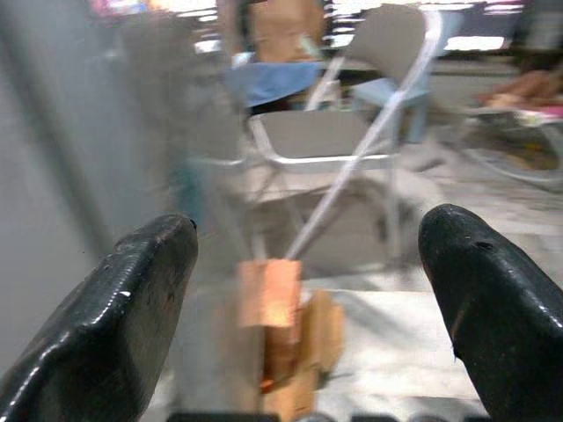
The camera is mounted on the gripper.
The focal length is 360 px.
1. Looking at this photo, would you say the surface at (161, 290) is nearer to the camera than the surface at (292, 295)?
yes
2. Estimate the camera's range to the surface at (155, 297). I need it in cm.
about 7.1 cm
3. From the surface at (297, 345), how far is the surface at (158, 307)? I need it in cm.
about 80.4 cm
4. What depth would a depth sensor at the camera report for the surface at (158, 307)? I need it in cm.
about 7.3 cm
